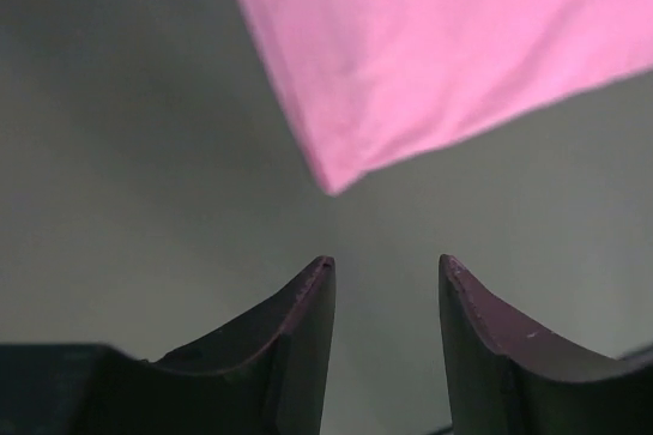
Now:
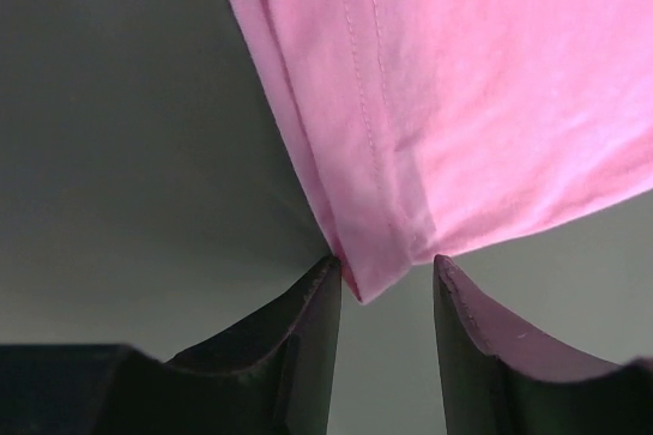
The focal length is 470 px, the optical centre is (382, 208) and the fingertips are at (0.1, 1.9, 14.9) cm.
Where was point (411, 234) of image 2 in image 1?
[358, 142]
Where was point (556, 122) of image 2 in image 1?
[448, 56]
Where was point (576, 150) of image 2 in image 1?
[468, 77]
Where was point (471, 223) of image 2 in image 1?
[400, 134]
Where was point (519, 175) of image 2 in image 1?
[429, 97]
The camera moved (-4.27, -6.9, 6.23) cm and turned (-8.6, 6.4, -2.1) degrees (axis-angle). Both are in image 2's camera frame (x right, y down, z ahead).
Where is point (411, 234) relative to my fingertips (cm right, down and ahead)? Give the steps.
Match in image 1: (358, 142)
Lens distortion: small
Corrected for the turn = (358, 142) rotated by (8.6, -6.4, 2.1) degrees = (307, 65)
Parallax in y = 65 - 234 = -169 px
Pixels from centre = 65 - 208 = -143 px
Depth = (focal length * move down - pixels from centre * move ahead) / parallax = (470 * (-6.9) - (-143) * 6.23) / (-169) = (-3243 - (-890.89)) / (-169) = -2352.11 / (-169) = 13.9 cm
Right of the camera = (x - centre x) * depth / focal length = (411 - 382) * 13.9 / 470 = 0.9 cm
Down from the camera = (y - centre y) * depth / focal length = (234 - 208) * 13.9 / 470 = 0.8 cm
From the fingertips = (right, down, depth) - fingertips = (0.9, 0.8, 13.9) - (0.1, 1.9, 14.9) = (0.8, -1.1, -1.0) cm
Would the fingertips close on that exact spot? maybe
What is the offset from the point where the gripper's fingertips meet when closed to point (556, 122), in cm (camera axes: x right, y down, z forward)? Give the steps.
Match in image 1: (448, 56)
Lens distortion: small
Corrected for the turn = (448, 56) rotated by (8.6, -6.4, 2.1) degrees = (405, -23)
Parallax in x = 405 - 556 = -151 px
Pixels from centre = 405 - 382 = 23 px
Depth = (focal length * move right - pixels from centre * move ahead) / parallax = (470 * (-4.27) - 23 * 6.23) / (-151) = (-2006.9 - 143.29) / (-151) = -2150.19 / (-151) = 14.2 cm
Right of the camera = (x - centre x) * depth / focal length = (556 - 382) * 14.2 / 470 = 5.3 cm
Down from the camera = (y - centre y) * depth / focal length = (122 - 208) * 14.2 / 470 = -2.6 cm
From the fingertips = (right, down, depth) - fingertips = (5.3, -2.6, 14.2) - (0.1, 1.9, 14.9) = (5.2, -4.5, -0.7) cm
Would the fingertips close on that exact spot? no
